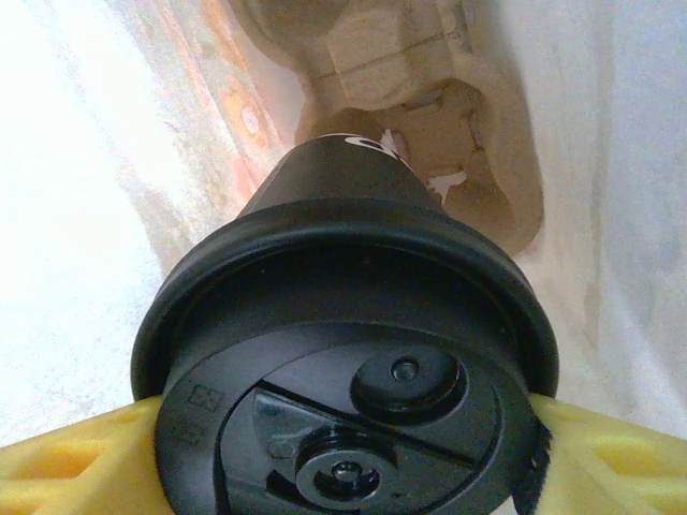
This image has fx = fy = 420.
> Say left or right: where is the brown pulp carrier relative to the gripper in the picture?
right
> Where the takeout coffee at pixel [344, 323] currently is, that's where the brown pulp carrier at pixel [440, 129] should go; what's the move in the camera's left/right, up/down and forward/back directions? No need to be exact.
left by 5 centimeters / down by 7 centimeters / back by 13 centimeters
